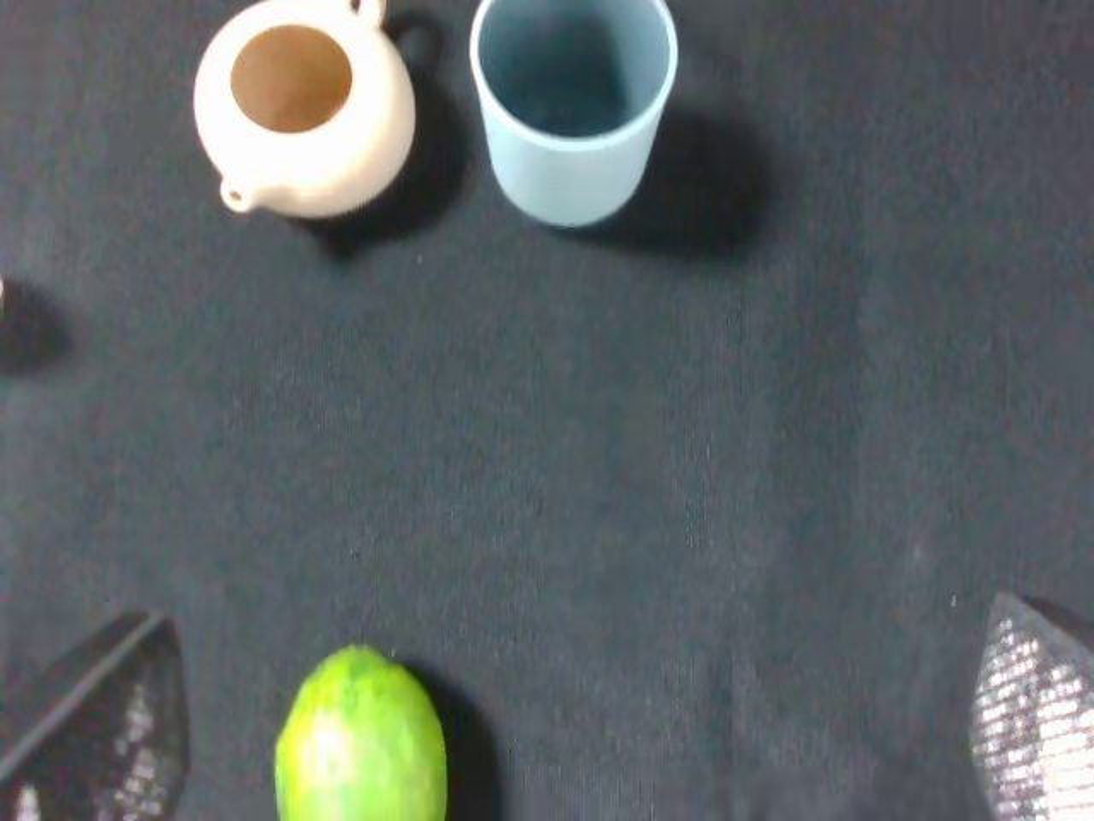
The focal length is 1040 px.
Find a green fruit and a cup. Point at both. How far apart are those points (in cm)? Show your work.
Green fruit: pixel (361, 738), depth ≈ 37.4 cm
Cup: pixel (573, 106), depth ≈ 46.2 cm
Gap across the image ≈ 26.3 cm
Depth gap = 46.2 − 37.4 = 8.8 cm
Distance = √(gap across the image² + depth gap²) = √(26.3² + 8.8²) = 27.7 cm
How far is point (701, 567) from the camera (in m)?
0.440
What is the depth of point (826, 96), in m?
0.474
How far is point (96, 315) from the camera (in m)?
0.453
